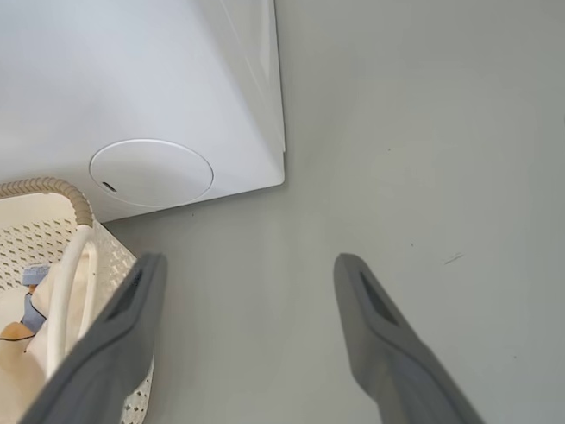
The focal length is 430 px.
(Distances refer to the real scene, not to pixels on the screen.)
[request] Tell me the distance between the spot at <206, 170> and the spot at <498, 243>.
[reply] 0.235 m.
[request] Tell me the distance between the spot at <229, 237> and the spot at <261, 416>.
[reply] 0.155 m.
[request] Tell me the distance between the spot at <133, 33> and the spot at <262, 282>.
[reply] 0.228 m.
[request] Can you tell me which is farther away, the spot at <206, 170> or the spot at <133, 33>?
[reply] The spot at <206, 170>.
